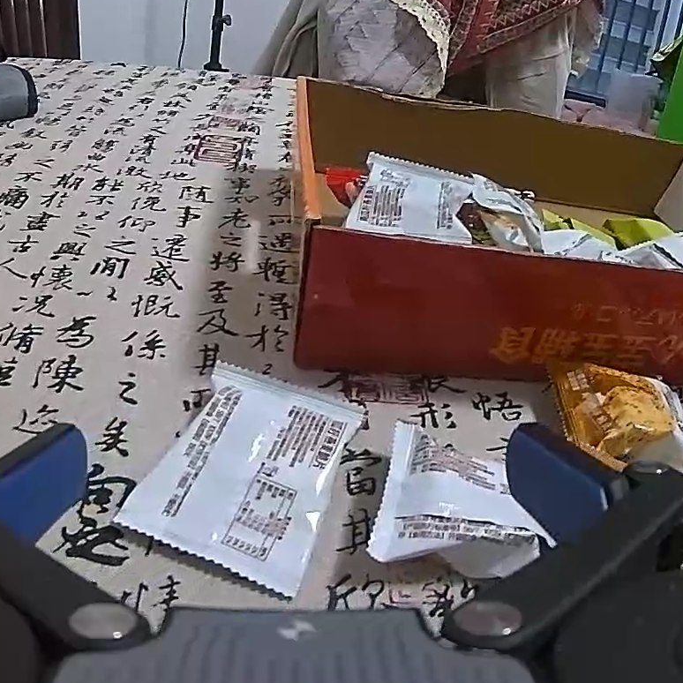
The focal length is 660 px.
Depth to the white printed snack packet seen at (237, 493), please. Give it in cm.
21.6 cm

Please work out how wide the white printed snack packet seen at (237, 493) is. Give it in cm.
5.8 cm

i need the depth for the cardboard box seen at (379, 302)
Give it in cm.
27.0 cm

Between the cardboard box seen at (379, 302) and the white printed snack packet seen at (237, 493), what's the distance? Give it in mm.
99 mm

